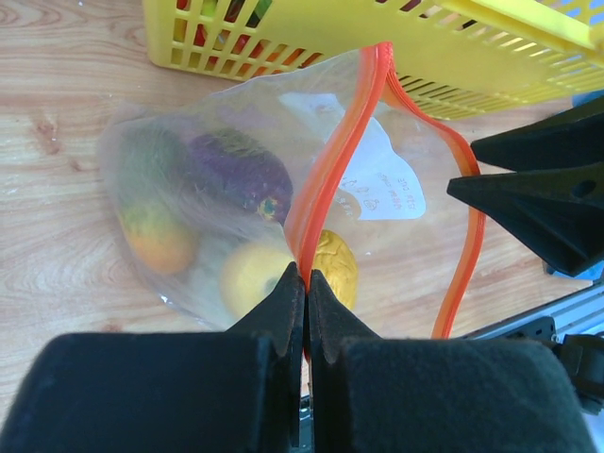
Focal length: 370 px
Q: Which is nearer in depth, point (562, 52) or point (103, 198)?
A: point (562, 52)
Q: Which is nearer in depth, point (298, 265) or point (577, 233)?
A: point (298, 265)
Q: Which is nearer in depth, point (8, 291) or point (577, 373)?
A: point (8, 291)
